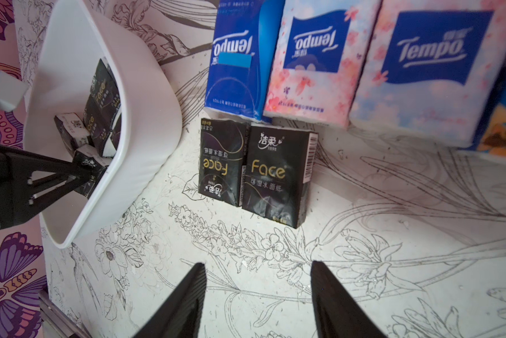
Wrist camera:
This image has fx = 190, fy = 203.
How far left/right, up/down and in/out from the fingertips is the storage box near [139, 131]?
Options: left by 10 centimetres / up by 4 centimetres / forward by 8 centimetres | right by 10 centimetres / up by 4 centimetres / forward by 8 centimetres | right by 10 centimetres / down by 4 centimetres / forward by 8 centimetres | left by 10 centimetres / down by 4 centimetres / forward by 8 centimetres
left by 10 centimetres / up by 4 centimetres / forward by 8 centimetres

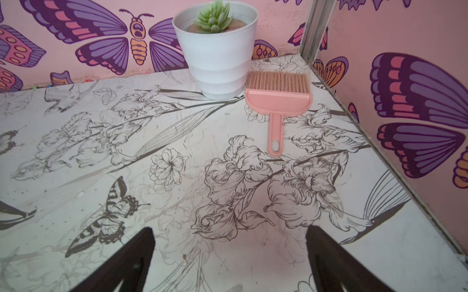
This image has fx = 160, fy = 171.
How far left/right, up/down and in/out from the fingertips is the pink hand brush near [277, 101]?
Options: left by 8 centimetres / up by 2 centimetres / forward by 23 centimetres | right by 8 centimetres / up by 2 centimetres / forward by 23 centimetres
right by 8 centimetres / up by 2 centimetres / forward by 23 centimetres

